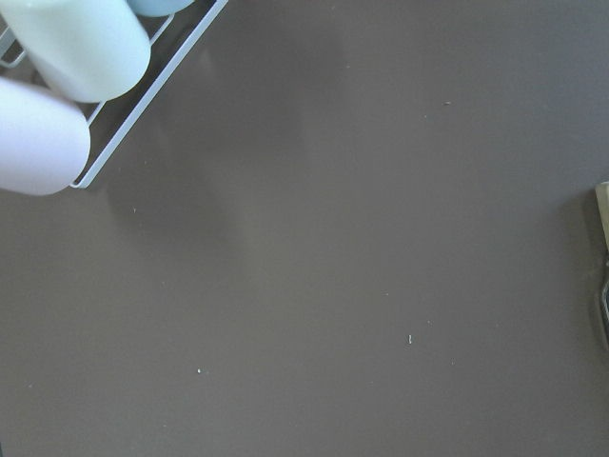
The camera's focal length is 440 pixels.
Input: Report the depth value at the spot at (x=34, y=365). Tell me briefly.
Output: Roughly 38.9 cm.
Input: The spot at (x=509, y=289) is how far from the spot at (x=146, y=309)? Tell me briefly.
Output: Around 31.6 cm.
Input: Tell me the distance between the camera and the spot at (x=509, y=289). Tell me briefly.
Output: Its depth is about 38.2 cm.
